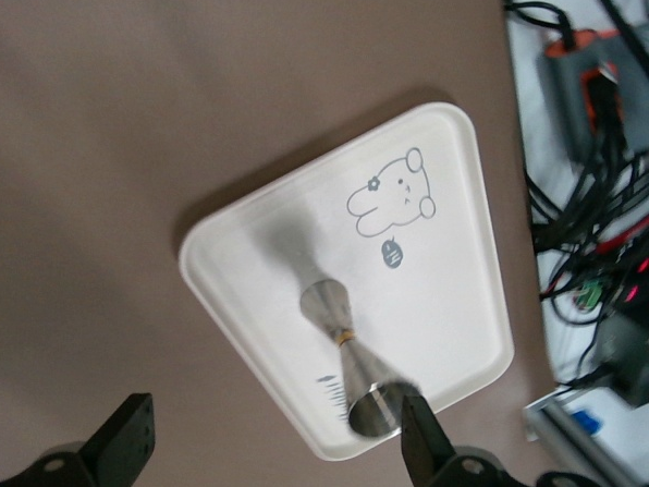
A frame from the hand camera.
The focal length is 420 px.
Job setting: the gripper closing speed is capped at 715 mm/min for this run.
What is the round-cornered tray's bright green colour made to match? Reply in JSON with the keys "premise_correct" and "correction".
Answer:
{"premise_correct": false, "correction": "The tray is white or off-white, not bright green."}
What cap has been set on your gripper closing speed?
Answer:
715 mm/min
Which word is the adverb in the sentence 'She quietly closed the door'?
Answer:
Quietly
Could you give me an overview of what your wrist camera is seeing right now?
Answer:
I'm looking at a brown surface with a pale, rounded tray that has a cartoon animal drawn on it, and a shiny metal double-ended jigger lies in the tray. My two dark gripper fingers show at the bottom edge. On the right, beyond the edge of the surface, there is a tangle of black cables and some electronic gear.
Would the tool's pointing direction hit within 0.67 inches of the jigger at pixel x=349, y=343? (yes/no)
Answer:
No.
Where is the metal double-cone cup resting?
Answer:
It is lying in the white tray.
